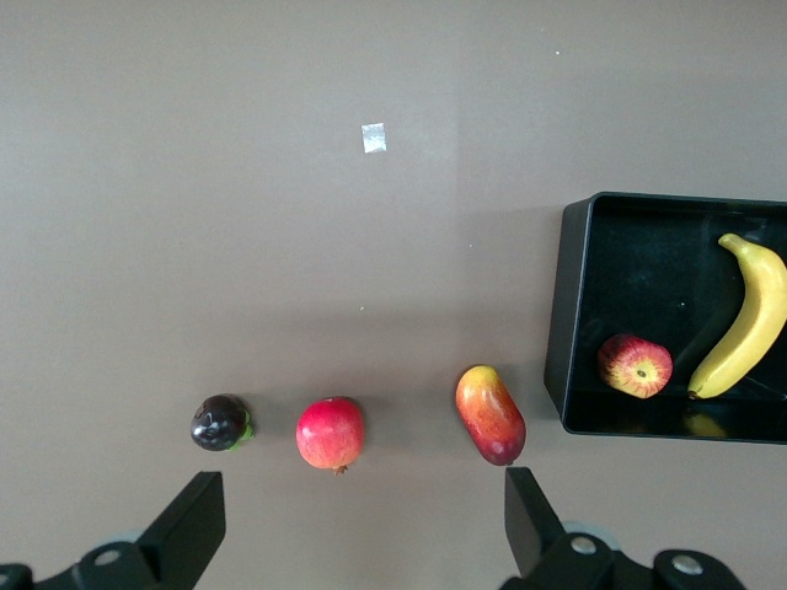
1. If every pixel's y were replaced by height minus y, which side would the red apple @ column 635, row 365 land on, right or left?
right
2. From the camera's view, can you rule out the pomegranate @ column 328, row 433 being to the left of the oblong red-yellow fruit @ column 490, row 414?
no
3. Suppose a hand presses on the camera-view left side of the pomegranate and shoves it sideways; will the pomegranate go away from the gripper or toward the gripper?
toward the gripper
4. Someone behind the camera has a finger on the red apple. Should I tell them to slide it right or left to reach the oblong red-yellow fruit @ column 490, row 414?
left
